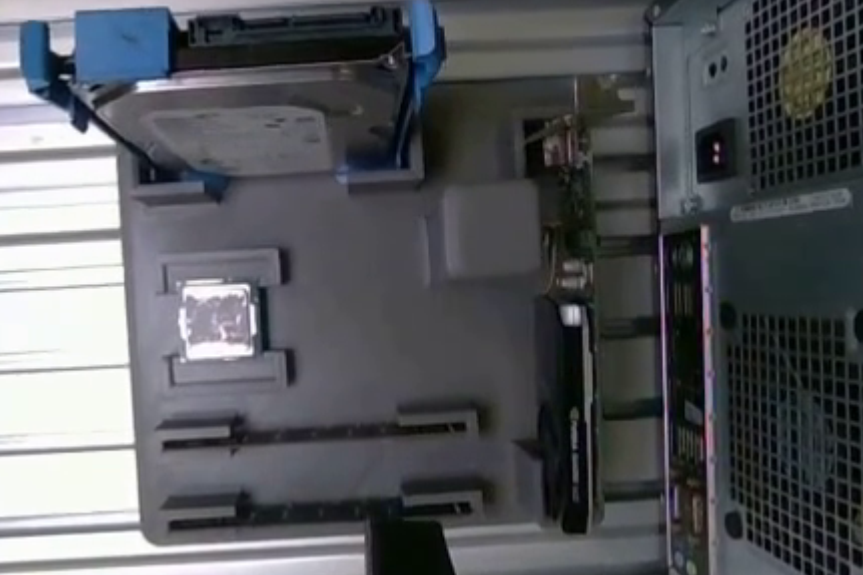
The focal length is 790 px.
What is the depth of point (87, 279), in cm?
37.7
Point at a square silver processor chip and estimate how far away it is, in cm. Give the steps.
Position in the image: (217, 311)
Edge pixels: (216, 282), (220, 360)
Size in pixels = √((220 − 216)² + (360 − 282)²) = 78 px
Physical size ≈ 3.5 cm
Depth = focal length × physical size / size in pixels = 790 × 3.5 / 78 = 35.4 cm
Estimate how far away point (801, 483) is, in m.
0.262
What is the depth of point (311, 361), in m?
0.371
